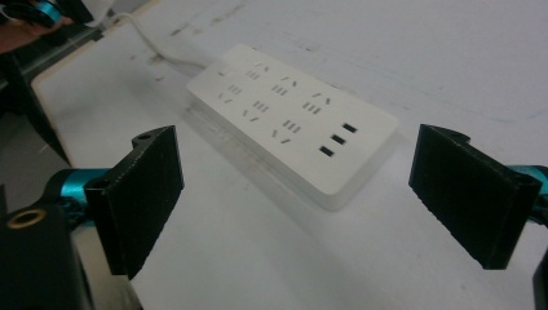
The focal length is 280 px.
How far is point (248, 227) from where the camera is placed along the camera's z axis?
0.23 metres

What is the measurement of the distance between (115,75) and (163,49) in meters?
0.08

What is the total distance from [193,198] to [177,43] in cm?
28.3

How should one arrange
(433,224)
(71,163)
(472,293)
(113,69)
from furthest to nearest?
(113,69) → (71,163) → (433,224) → (472,293)

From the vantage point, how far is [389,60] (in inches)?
11.68

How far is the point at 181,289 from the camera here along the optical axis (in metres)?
0.21

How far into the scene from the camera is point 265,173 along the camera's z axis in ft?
0.84

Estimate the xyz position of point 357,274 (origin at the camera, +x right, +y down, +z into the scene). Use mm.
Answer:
(57, 82, 191)

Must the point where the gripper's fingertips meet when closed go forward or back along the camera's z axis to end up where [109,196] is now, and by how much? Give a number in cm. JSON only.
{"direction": "back", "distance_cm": 4.7}

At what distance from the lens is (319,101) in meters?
0.25

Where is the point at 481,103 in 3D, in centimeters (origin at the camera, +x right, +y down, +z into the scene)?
(17.8, -4.3, 23.9)

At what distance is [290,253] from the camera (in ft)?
0.69

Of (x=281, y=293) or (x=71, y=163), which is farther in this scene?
(x=71, y=163)

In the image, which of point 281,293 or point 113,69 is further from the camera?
point 113,69

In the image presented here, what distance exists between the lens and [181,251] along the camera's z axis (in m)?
0.23

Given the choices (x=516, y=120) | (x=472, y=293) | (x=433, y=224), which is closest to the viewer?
(x=472, y=293)

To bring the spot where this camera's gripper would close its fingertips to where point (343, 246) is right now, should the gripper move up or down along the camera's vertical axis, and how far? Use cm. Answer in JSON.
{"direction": "down", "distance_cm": 6.0}

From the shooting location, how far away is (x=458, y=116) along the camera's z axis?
0.24 meters

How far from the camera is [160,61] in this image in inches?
16.38

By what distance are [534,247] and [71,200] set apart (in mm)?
242

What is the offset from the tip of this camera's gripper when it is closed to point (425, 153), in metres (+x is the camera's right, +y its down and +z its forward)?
(0.043, -0.007, -0.017)

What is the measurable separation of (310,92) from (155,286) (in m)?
0.21

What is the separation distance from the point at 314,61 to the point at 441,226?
218 mm

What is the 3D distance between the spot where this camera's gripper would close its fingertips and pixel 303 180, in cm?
10.4

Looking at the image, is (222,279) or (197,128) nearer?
(222,279)

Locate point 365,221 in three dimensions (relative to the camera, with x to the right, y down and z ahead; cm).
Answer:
(6.8, 5.0, 20.9)

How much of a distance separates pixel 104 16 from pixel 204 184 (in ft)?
0.54
